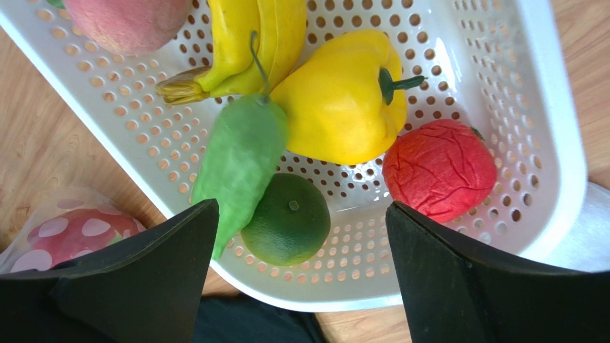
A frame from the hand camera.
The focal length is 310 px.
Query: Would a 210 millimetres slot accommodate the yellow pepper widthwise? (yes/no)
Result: yes
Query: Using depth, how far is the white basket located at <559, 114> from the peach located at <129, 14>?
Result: about 220 millimetres
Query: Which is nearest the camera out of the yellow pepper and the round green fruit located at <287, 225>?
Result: the yellow pepper
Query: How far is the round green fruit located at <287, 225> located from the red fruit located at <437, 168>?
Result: about 98 millimetres
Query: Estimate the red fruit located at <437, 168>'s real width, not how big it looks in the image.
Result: about 62 millimetres
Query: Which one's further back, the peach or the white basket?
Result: the peach
